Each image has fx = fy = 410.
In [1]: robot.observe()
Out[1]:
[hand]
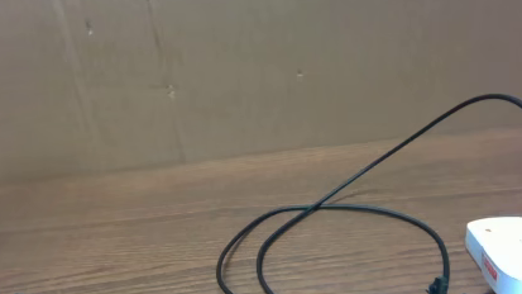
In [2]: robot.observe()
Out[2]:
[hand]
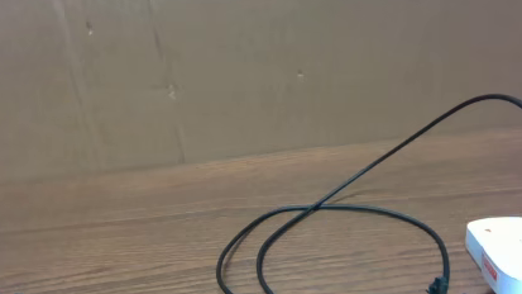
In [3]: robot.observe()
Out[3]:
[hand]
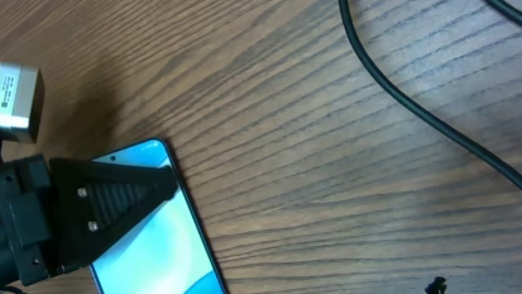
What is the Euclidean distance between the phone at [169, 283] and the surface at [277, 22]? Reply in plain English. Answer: Straight line: 18 cm.
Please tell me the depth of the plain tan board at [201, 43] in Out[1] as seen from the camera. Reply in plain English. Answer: I'd estimate 59 cm.
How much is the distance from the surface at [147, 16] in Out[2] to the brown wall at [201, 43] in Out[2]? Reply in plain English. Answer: 9 cm or so.
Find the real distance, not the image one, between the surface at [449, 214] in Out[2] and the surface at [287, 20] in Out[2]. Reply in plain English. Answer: My estimate is 32 cm.
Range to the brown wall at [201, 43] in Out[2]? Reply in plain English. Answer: Roughly 59 cm from the viewpoint.
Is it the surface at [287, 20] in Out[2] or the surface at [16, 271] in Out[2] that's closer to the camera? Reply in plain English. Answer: I'd say the surface at [16, 271] in Out[2].
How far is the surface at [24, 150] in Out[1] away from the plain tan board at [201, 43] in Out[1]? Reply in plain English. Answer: roughly 36 cm
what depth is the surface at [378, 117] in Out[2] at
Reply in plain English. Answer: 62 cm, roughly.
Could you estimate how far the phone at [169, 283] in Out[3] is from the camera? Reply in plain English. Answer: The camera is 27 cm from the phone at [169, 283] in Out[3].
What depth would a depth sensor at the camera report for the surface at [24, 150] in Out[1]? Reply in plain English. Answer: Around 66 cm.
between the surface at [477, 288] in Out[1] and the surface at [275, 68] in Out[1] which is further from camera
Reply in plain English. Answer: The surface at [275, 68] in Out[1] is further.
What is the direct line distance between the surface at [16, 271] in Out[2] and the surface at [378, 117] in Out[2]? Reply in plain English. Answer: The distance is about 52 cm.
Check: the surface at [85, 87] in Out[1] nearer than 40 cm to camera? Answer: No
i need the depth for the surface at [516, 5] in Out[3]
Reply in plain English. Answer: Approximately 20 cm.
